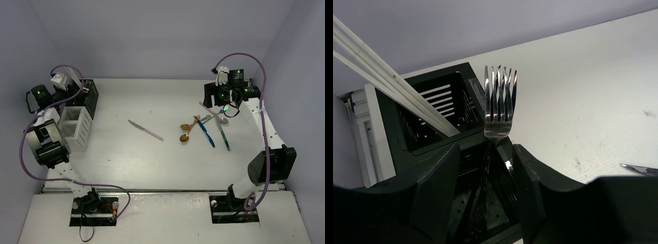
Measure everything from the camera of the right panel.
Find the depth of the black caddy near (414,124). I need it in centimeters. The camera is 23.6 cm from the black caddy near (414,124).
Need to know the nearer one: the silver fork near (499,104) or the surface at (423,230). the surface at (423,230)
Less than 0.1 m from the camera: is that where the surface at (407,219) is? Yep
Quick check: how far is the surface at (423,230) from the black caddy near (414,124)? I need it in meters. roughly 0.179 m
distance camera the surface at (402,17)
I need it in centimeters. I'd say 29.8 cm.
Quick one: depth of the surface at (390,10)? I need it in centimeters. 28.2 cm, roughly.
